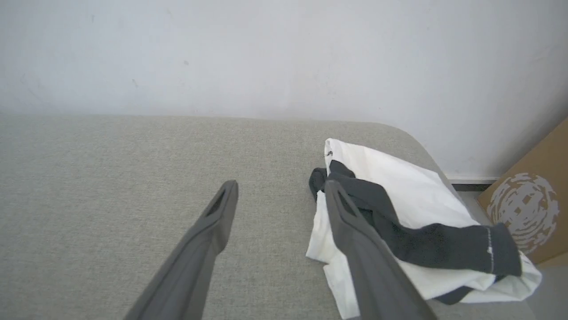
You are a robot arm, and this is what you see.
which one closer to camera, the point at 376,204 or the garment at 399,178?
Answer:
point at 376,204
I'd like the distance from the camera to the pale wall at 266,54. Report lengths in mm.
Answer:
439
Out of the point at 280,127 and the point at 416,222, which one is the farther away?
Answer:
point at 280,127
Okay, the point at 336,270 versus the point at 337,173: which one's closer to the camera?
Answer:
point at 336,270
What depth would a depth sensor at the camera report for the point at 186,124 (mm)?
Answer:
362
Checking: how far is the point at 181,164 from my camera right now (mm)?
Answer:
286
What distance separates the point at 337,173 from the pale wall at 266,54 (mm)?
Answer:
323
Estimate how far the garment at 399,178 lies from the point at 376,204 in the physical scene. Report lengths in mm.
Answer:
93
